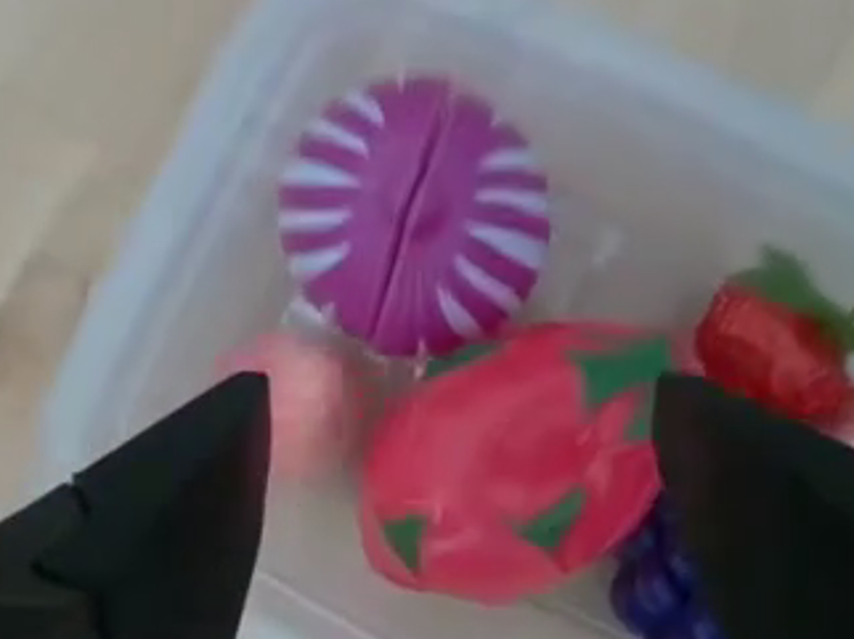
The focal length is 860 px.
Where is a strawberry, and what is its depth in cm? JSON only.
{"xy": [783, 338], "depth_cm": 16.3}
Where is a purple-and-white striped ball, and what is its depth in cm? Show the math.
Position in the image: (412, 184)
Edge pixels: (313, 126), (515, 309)
Apparent size = √((515 − 313)² + (309 − 126)²) = 273 px
Physical size ≈ 5.1 cm
Distance = focal length × physical size ÷ apparent size = 860 × 5.1 ÷ 273 = 16.1 cm
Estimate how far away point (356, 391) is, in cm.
17.6
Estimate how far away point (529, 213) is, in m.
0.162
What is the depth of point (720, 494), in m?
0.089
